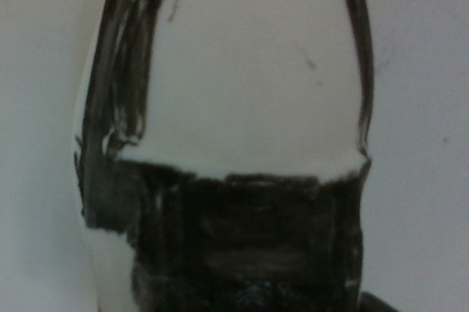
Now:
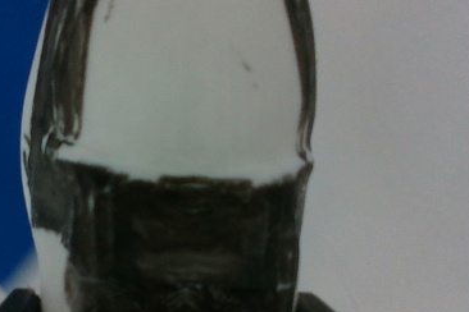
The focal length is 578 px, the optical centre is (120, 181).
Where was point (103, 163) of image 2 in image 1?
moved
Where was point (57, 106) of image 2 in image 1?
moved
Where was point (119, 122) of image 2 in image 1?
moved
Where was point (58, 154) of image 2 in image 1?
moved
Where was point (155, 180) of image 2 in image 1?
moved
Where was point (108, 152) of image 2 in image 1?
moved
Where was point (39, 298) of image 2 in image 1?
on the gripper
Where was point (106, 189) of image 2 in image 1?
moved
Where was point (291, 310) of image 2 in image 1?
on the gripper
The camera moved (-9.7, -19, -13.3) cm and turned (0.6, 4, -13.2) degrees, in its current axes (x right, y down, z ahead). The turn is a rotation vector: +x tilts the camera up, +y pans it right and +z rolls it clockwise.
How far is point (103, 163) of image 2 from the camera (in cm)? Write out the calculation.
Match in image 1: it moved, so can't triangulate
Depth ≈ 8.7 cm
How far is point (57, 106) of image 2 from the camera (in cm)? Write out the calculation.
Match in image 1: it moved, so can't triangulate
Depth ≈ 9.1 cm
